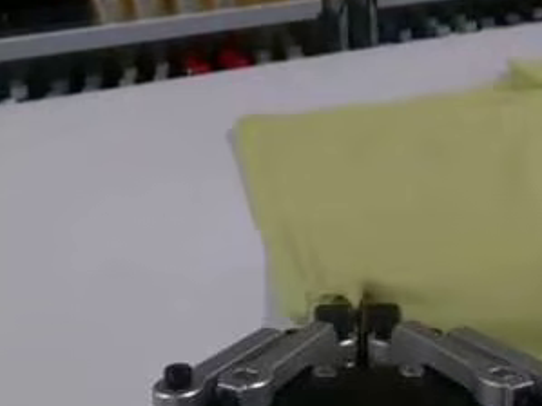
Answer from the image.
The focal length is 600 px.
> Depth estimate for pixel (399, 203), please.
43.1cm
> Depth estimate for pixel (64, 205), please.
48.5cm
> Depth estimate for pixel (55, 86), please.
129.1cm
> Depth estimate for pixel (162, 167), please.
51.9cm
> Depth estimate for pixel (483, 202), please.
42.1cm
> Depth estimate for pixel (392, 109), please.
54.5cm
